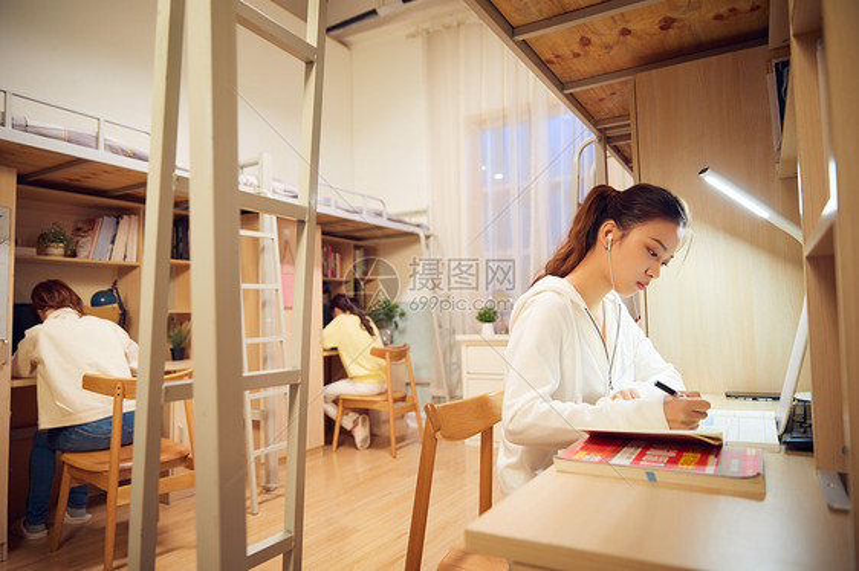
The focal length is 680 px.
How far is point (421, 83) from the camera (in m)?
4.671
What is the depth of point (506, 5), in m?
1.531
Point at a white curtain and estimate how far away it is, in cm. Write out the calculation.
Position in the image: (492, 174)
Edges: (453, 391), (492, 34)
Size in pixels = √((492 - 453)² + (391 - 34)²) = 359 px
Real size ≈ 225.0 cm
Depth = focal length × real size / size in pixels = 680 × 225.0 / 359 = 426.2 cm
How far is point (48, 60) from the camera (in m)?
3.086
